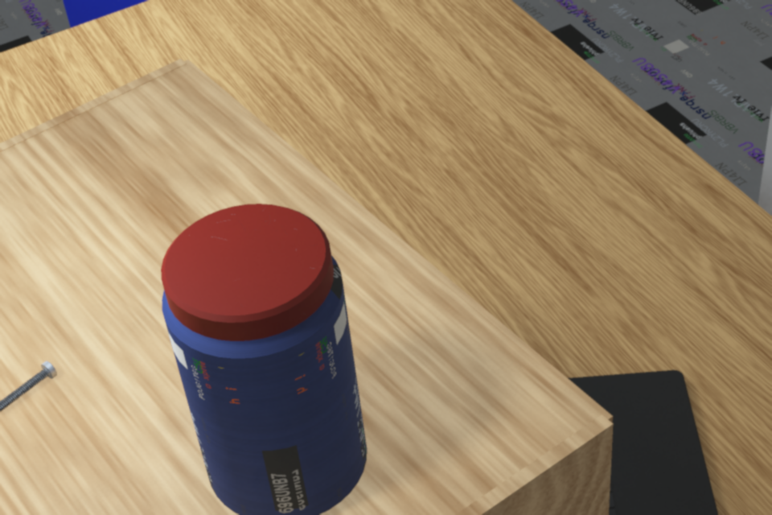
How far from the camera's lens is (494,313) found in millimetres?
1559

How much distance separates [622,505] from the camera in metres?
1.340

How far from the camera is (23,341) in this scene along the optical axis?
2.457ft

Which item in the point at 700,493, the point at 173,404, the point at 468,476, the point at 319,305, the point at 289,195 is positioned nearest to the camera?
the point at 319,305

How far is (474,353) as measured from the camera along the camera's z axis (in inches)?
28.16

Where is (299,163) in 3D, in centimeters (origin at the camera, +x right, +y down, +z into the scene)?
(-5.3, -5.7, 84.1)

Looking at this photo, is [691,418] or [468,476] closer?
[468,476]

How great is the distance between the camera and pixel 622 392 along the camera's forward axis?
1444mm

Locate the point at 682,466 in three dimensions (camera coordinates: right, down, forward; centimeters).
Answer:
(29.5, 20.8, 136.8)

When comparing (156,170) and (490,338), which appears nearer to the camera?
(490,338)

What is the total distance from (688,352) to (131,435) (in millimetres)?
921

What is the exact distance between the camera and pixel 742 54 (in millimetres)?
3348

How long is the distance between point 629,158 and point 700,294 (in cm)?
25.1

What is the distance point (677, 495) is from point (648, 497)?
0.028 metres

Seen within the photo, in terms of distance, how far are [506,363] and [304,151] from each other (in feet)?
3.678

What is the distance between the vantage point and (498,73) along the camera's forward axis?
189.0 cm

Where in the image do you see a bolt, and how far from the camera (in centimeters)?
(29, 385), 71.7 centimeters

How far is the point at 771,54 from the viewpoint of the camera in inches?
131.42
